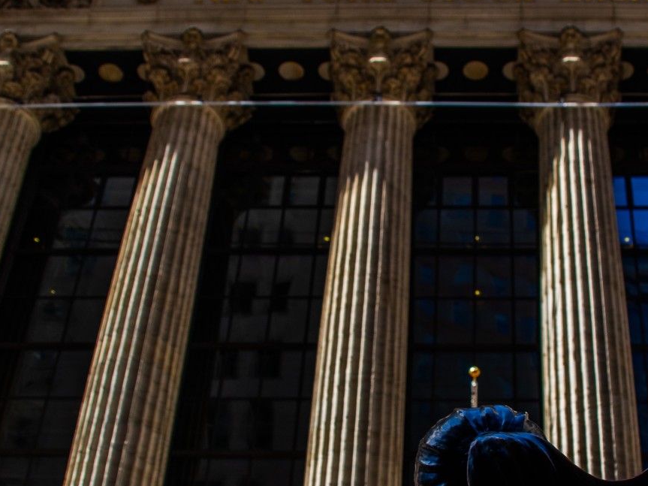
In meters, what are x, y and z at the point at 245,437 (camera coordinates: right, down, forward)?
(-1.21, 3.02, 19.20)

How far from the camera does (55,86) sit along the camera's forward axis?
2285 centimetres

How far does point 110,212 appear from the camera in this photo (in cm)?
2292

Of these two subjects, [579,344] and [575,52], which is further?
[575,52]

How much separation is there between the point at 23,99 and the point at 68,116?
944 millimetres

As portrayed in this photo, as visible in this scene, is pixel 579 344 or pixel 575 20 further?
pixel 575 20

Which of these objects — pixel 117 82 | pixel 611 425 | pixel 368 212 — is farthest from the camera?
pixel 117 82

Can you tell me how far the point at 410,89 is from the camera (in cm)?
2123

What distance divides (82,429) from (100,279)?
5.10 metres

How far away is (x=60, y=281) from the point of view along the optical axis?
2189cm

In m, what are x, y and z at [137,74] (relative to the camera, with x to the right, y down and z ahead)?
(-3.39, -3.09, 23.13)

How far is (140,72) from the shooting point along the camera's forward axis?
73.1 ft

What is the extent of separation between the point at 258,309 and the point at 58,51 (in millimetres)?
6051

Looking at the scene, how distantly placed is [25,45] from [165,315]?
7.03 m

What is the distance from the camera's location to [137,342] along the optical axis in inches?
703

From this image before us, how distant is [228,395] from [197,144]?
4.28 m

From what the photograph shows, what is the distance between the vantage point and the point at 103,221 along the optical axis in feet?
74.9

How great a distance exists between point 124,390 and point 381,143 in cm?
604

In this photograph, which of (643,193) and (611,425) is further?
(643,193)

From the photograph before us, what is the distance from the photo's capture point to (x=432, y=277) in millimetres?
20897

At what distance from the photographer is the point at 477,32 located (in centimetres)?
2197

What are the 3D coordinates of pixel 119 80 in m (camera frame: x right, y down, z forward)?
(-3.77, -3.00, 23.37)

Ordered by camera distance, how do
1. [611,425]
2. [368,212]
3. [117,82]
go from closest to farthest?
1. [611,425]
2. [368,212]
3. [117,82]
